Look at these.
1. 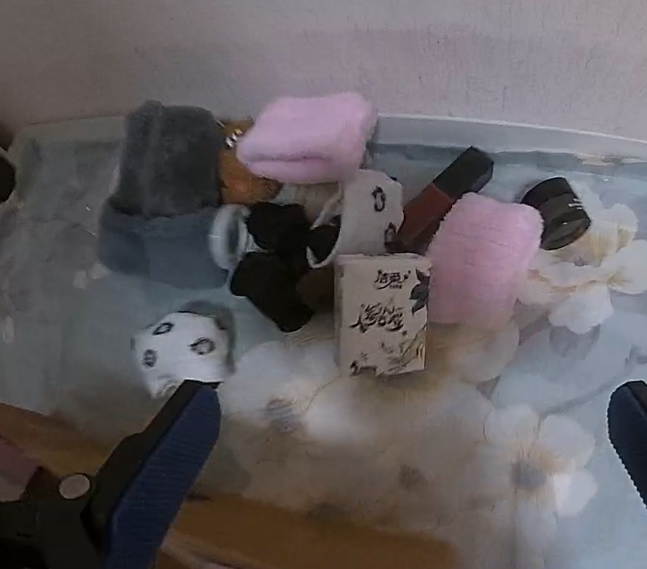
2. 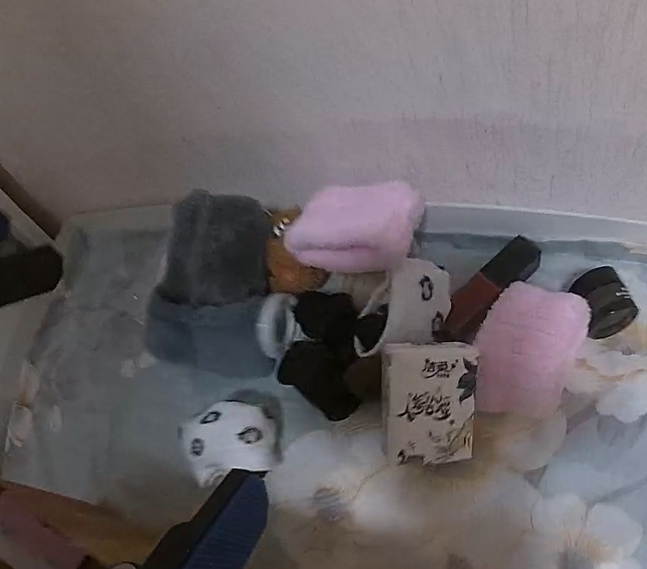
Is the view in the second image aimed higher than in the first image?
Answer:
yes
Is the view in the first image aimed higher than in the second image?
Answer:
no
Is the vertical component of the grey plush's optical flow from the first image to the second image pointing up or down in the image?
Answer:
down
